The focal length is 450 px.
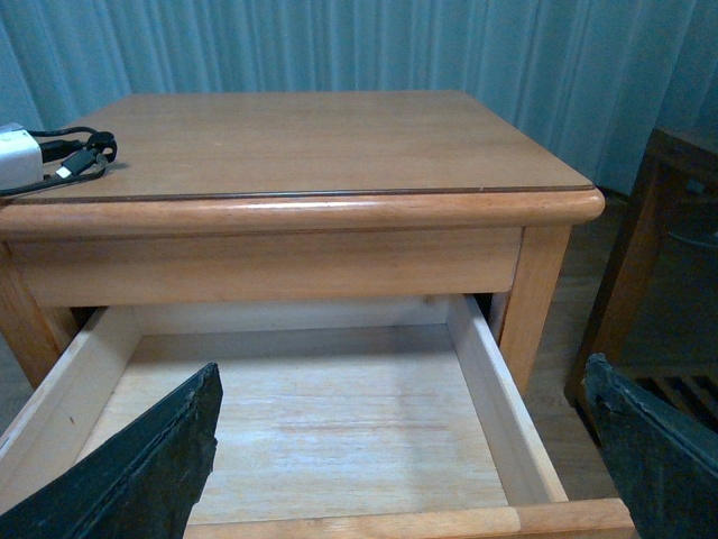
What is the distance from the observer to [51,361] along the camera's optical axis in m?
0.373

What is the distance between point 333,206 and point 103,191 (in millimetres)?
161

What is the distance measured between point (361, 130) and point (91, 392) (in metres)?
0.354

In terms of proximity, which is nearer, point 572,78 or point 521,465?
point 521,465

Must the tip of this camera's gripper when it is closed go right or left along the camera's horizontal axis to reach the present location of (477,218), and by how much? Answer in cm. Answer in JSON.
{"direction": "right", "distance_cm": 7.5}

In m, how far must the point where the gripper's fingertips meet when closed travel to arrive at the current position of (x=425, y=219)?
0.223

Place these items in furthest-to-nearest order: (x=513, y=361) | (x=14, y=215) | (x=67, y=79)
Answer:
1. (x=67, y=79)
2. (x=513, y=361)
3. (x=14, y=215)

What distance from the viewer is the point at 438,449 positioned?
0.366 metres

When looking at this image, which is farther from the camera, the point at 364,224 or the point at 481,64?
the point at 481,64

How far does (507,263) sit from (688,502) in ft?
0.946

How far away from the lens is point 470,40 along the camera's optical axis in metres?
1.258

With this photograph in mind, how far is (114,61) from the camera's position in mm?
1131

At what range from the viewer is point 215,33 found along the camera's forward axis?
1.130m

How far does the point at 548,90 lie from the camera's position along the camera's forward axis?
4.526ft

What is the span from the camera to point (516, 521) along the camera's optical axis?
20.9 cm

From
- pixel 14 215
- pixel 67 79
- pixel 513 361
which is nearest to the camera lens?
pixel 14 215

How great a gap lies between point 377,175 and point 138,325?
12.18 inches

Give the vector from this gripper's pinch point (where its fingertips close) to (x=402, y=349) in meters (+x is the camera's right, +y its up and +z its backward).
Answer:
(0.036, -0.056, -0.367)

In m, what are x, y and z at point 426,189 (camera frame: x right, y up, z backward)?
(0.047, 0.060, -0.313)

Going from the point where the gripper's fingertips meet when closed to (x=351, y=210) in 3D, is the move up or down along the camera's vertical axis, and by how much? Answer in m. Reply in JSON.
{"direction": "up", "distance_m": 0.066}

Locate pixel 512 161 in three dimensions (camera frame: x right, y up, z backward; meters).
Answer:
(0.127, 0.095, -0.371)

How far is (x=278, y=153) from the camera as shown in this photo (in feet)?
1.280

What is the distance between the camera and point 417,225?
12.40 inches

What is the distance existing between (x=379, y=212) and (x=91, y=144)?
224 mm

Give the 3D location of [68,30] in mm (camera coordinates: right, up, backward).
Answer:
(-712, 597, -1083)

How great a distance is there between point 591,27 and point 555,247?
1289 mm

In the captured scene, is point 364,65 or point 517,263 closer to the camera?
point 517,263
